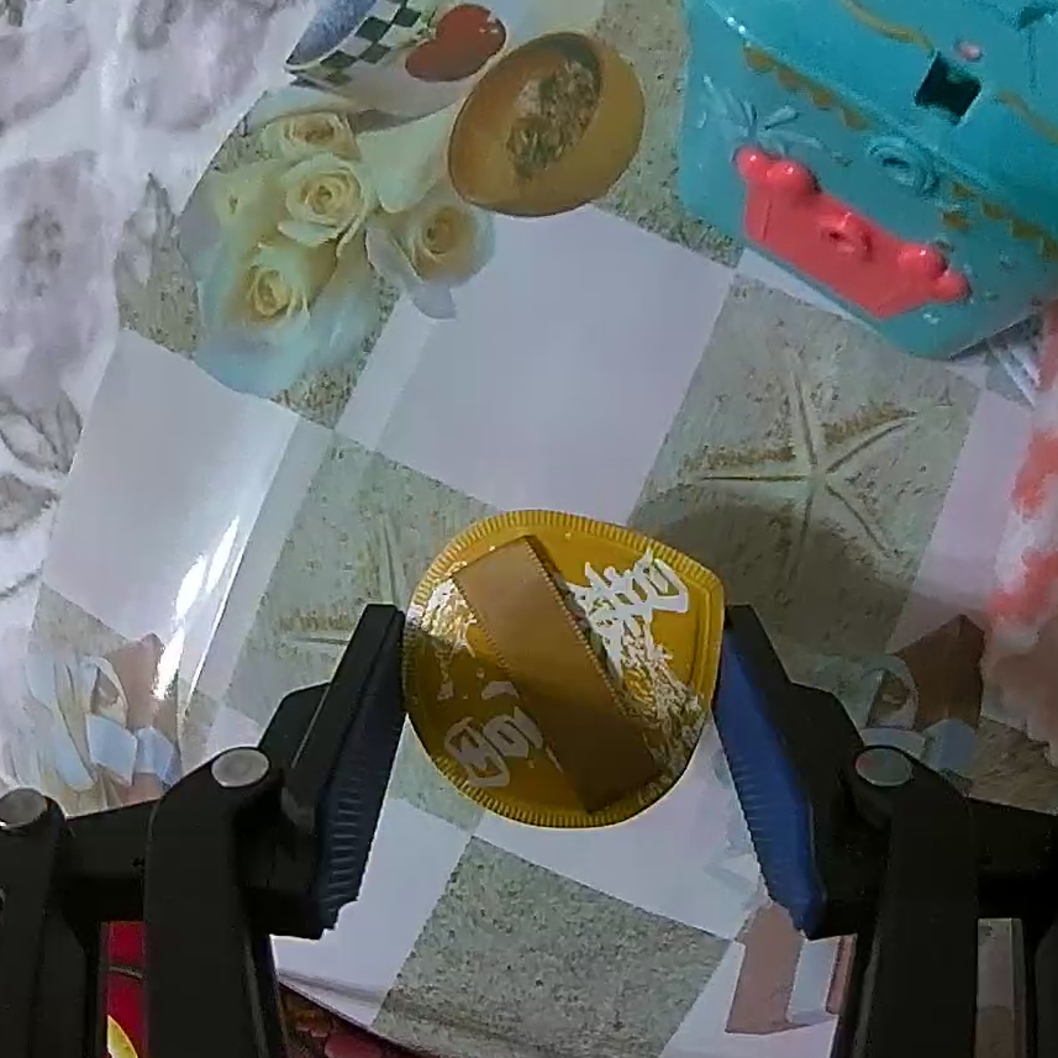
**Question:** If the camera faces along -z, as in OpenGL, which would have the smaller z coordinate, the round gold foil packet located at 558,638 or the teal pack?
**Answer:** the round gold foil packet

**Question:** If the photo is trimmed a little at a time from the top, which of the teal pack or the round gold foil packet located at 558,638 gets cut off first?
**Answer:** the teal pack

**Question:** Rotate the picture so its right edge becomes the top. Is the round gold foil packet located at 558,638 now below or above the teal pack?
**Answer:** below

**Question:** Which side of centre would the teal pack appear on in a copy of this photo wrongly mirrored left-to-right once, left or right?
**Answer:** left

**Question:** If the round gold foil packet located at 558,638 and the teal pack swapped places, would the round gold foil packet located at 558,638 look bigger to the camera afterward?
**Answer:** yes

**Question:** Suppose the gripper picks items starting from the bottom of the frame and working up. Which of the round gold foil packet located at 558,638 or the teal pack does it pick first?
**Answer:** the round gold foil packet

